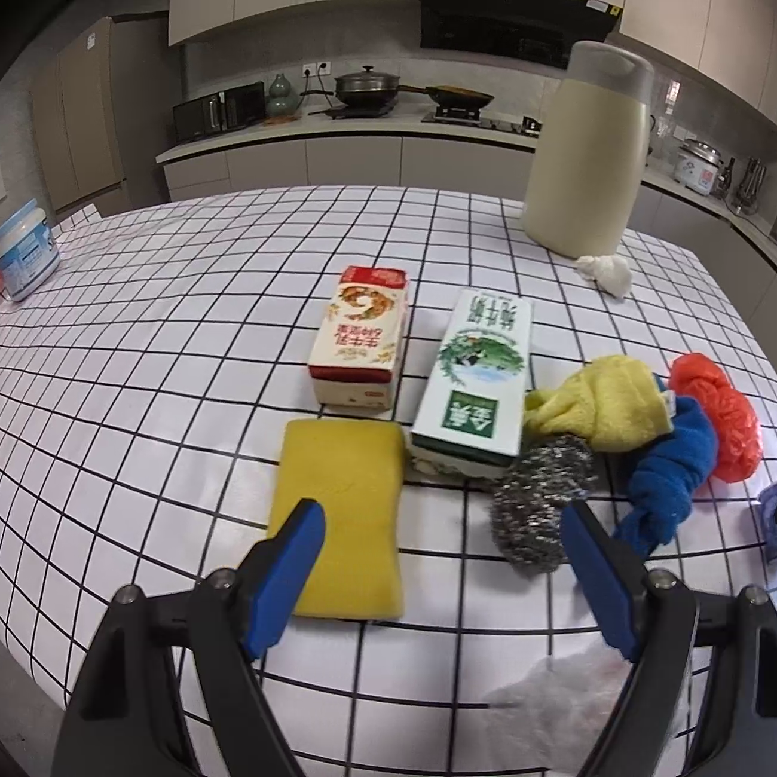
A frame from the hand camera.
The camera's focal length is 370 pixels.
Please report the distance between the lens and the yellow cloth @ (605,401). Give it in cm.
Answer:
18 cm
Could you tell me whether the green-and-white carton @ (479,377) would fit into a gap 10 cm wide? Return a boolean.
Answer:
true
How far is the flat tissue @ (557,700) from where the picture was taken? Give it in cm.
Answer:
13 cm
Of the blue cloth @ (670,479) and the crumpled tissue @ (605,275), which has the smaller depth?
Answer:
the blue cloth
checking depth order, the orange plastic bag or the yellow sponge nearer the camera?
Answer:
the yellow sponge
